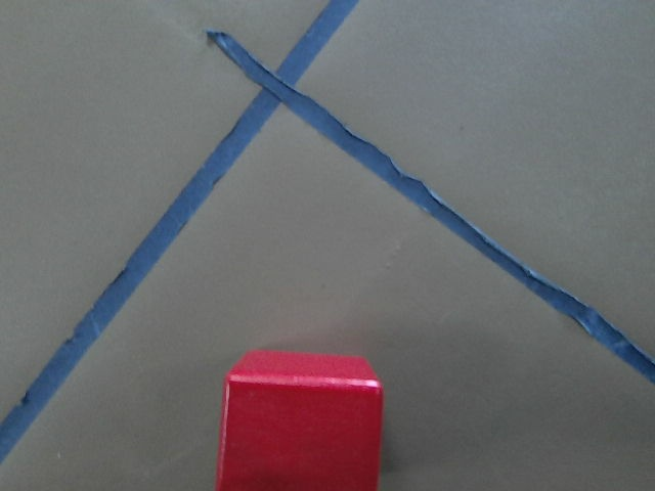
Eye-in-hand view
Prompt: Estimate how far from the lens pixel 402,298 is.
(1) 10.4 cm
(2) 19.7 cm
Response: (2) 19.7 cm

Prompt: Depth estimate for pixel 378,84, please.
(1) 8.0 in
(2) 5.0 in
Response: (1) 8.0 in

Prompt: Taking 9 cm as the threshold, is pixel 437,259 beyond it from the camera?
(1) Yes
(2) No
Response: (1) Yes

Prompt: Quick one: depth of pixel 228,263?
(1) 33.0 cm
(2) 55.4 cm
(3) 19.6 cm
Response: (3) 19.6 cm

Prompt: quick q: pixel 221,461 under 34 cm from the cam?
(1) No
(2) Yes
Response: (2) Yes

